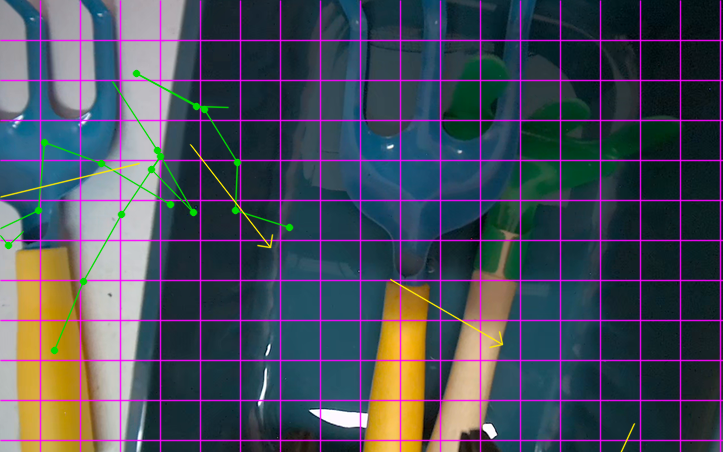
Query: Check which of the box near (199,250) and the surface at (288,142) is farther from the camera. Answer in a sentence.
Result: As for the box near (199,250) and the surface at (288,142), the farther away is the surface at (288,142).
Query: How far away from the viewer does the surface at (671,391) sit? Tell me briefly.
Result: The depth of the surface at (671,391) is 11.1 centimetres.
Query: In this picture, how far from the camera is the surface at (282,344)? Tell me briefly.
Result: The surface at (282,344) is at a depth of 17.4 centimetres.
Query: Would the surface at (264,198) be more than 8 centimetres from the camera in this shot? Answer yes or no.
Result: yes
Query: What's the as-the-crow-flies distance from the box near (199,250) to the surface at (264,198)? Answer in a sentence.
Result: As the crow flies, the box near (199,250) to the surface at (264,198) is 3.9 centimetres.
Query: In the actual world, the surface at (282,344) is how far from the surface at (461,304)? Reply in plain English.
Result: Straight-line distance, the surface at (282,344) to the surface at (461,304): 8.2 centimetres.
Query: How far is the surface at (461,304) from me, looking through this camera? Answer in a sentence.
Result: The surface at (461,304) lies at roughly 16.1 centimetres from the camera.
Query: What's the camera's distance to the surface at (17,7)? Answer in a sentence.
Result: Looking through the camera, the surface at (17,7) is about 17.9 centimetres away.
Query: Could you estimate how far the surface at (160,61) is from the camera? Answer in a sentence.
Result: In camera coordinates, the surface at (160,61) has a depth of 17.6 centimetres.
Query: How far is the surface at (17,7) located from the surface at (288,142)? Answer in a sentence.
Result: The surface at (288,142) lies at a distance from the surface at (17,7) of about 12.9 centimetres.
